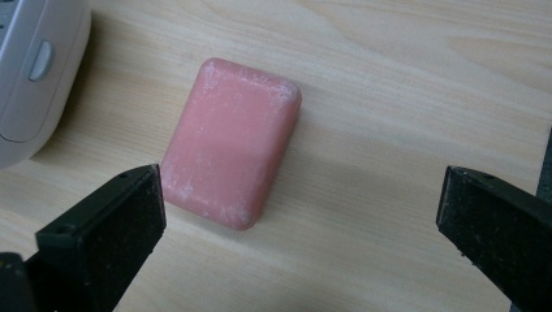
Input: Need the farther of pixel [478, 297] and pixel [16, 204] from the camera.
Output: pixel [16, 204]
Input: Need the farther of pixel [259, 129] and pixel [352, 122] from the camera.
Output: pixel [352, 122]
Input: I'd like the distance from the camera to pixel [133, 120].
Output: 0.173 m
